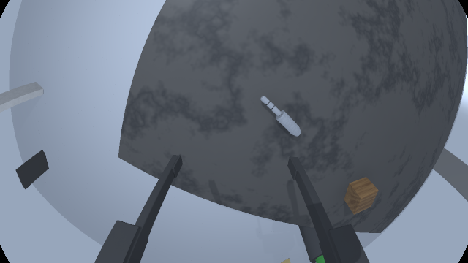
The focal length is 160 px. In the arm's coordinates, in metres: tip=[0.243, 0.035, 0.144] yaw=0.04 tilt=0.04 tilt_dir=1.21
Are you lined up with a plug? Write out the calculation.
Plug: pixel (283, 117)
Where the gripper would land: (234, 133)
Gap right in the picture ≈ 0.055 m
Gap up in the picture ≈ 0.025 m
Picture right, in the arm's axes = (cos(yaw), sin(yaw)) = (cos(0.04), sin(0.04)) = (0.999, 0.040)
Picture up, in the arm's axes = (-sin(yaw), cos(yaw)) = (-0.040, 0.999)
Move = gap right × picture right + gap up × picture up = 0.055 × (0.999, 0.040) + 0.025 × (-0.040, 0.999) = (0.054, 0.027) m
New position = tip + move = (0.243, 0.035) + (0.054, 0.027) = (0.297, 0.062) m
Length of the move = √(0.054² + 0.027²) = 0.060 m
Lined up (within 0.02 m)? 0.060 ≥ 0.02, so no
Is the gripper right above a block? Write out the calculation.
Block: pixel (360, 195)
Where the gripper would land: (234, 133)
Gap right in the picture ≈ 0.215 m
Gap up in the picture ≈ -0.098 m
Picture right, in the arm's axes = (cos(yaw), sin(yaw)) = (cos(0.04), sin(0.04)) = (0.999, 0.040)
Picture up, in the arm's axes = (-sin(yaw), cos(yaw)) = (-0.040, 0.999)
Move = gap right × picture right + gap up × picture up = 0.215 × (0.999, 0.040) + (-0.098) × (-0.040, 0.999) = (0.219, -0.089) m
New position = tip + move = (0.243, 0.035) + (0.219, -0.089) = (0.462, -0.054) m
Length of the move = √(0.219² + (-0.089)²) = 0.236 m
Lined up (within 0.02 m)? 0.236 ≥ 0.02, so no
